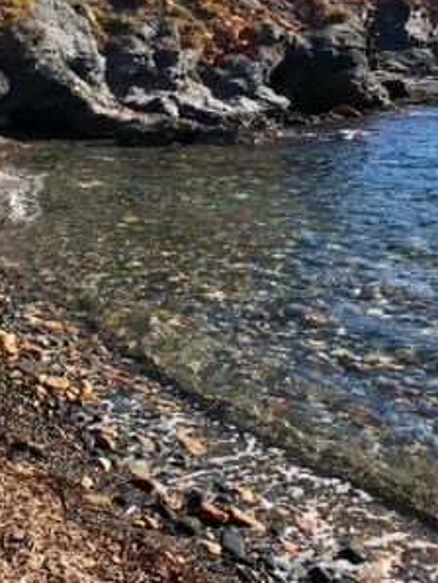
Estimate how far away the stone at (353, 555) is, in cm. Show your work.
Edges: (338, 550), (366, 560)
Real size ≈ 24.9 cm
Size in pixels = √((366 − 338)² + (560 − 550)²) = 30 px
Focal length ≈ 650 px
Distance from the camera = focal length × real size / size in pixels = 650 × 24.9 / 30 = 539.5 cm
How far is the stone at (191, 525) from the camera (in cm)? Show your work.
Edges: (175, 523), (204, 530)
Real size ≈ 25.5 cm
Size in pixels = √((204 − 175)² + (530 − 523)²) = 30 px
Distance from the camera = focal length × real size / size in pixels = 650 × 25.5 / 30 = 552.5 cm
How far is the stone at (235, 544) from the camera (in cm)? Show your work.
Edges: (227, 527), (239, 561)
Real size ≈ 29.9 cm
Size in pixels = √((239 − 227)² + (561 − 527)²) = 36 px
Distance from the camera = focal length × real size / size in pixels = 650 × 29.9 / 36 = 539.9 cm
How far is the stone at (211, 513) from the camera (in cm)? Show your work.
Edges: (198, 505), (228, 523)
Real size ≈ 30.8 cm
Size in pixels = √((228 − 198)² + (523 − 505)²) = 35 px
Distance from the camera = focal length × real size / size in pixels = 650 × 30.8 / 35 = 572.0 cm
